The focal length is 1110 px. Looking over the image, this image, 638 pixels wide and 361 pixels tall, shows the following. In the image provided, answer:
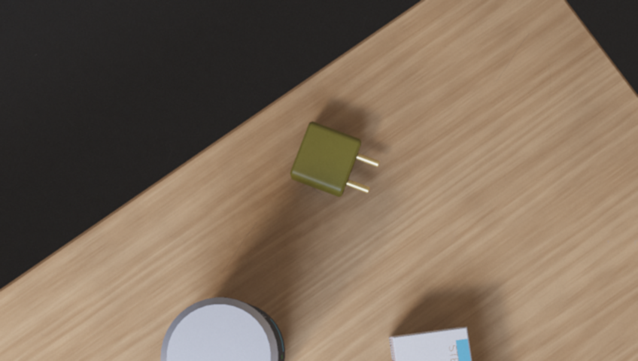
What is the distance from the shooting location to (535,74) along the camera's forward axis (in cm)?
76.5

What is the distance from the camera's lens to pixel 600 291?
0.745m

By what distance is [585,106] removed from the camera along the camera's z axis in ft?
2.499

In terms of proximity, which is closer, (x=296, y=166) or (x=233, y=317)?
(x=233, y=317)

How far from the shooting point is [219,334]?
621 mm

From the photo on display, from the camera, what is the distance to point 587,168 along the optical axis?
0.756m

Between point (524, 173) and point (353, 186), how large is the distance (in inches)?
4.64

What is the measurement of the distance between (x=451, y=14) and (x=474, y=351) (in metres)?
0.232

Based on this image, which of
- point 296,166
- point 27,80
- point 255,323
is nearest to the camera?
point 255,323

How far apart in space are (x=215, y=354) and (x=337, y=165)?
0.557 ft

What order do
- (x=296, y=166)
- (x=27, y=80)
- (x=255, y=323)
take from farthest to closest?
(x=27, y=80)
(x=296, y=166)
(x=255, y=323)

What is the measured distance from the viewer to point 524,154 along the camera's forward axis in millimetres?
757

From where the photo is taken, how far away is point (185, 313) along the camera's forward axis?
0.624 meters

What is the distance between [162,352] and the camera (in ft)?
2.044

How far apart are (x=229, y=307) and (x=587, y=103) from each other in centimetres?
29.9

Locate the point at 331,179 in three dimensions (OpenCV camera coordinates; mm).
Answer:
(8, -1, 730)

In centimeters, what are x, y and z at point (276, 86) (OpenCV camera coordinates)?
(-6.3, -13.9, 164.9)

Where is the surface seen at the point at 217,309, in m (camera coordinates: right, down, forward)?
(-0.057, 0.072, 0.623)

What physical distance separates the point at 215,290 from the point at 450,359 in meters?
0.164

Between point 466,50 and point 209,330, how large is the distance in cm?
28.0

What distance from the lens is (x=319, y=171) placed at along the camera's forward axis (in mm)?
731

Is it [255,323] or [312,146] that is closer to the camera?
[255,323]
